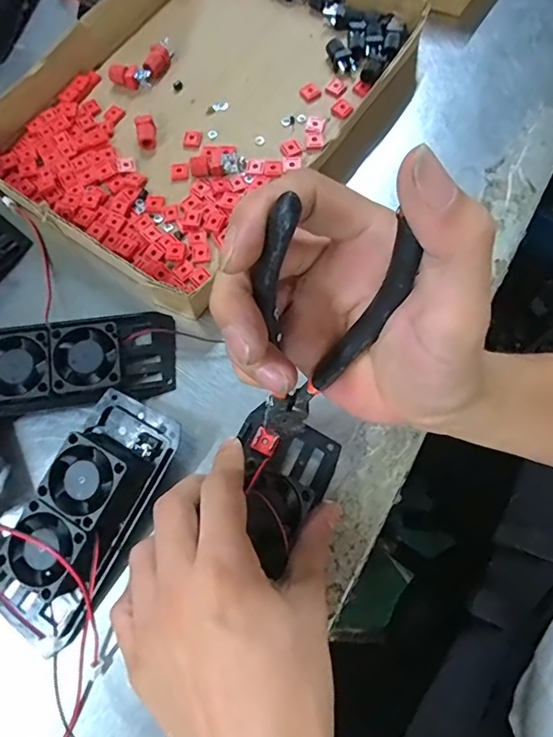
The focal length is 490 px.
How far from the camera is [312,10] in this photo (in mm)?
408

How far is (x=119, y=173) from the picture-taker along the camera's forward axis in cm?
36.0

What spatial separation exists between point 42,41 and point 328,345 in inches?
16.74

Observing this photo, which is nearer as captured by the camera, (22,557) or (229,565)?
(229,565)

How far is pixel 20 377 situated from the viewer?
286 millimetres

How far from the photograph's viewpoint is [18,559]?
0.261 meters

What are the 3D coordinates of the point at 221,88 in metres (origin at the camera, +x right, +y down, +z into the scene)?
(-0.045, -0.229, 0.387)

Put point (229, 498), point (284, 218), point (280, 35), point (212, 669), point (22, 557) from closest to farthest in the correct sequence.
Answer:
1. point (284, 218)
2. point (212, 669)
3. point (229, 498)
4. point (22, 557)
5. point (280, 35)

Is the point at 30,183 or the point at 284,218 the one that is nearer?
the point at 284,218

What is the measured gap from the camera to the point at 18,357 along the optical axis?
0.289m

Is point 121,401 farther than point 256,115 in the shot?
No

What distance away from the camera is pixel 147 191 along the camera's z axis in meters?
0.357

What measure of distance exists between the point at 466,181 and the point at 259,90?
0.179 meters

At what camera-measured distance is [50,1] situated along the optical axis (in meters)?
0.441

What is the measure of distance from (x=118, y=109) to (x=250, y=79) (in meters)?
0.110

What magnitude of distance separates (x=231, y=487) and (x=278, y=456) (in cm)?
4.7

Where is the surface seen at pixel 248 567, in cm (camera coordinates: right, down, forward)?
(-1.2, 8.3, 20.7)

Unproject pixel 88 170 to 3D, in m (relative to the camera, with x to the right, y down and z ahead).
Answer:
(-0.144, -0.151, 0.361)

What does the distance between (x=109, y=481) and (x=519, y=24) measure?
0.476 m

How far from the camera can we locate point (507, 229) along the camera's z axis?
341 mm

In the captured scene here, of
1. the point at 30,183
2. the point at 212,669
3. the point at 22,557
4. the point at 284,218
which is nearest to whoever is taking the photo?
the point at 284,218

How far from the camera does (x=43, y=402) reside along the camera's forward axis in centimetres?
29.4

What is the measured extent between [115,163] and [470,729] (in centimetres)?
57.2
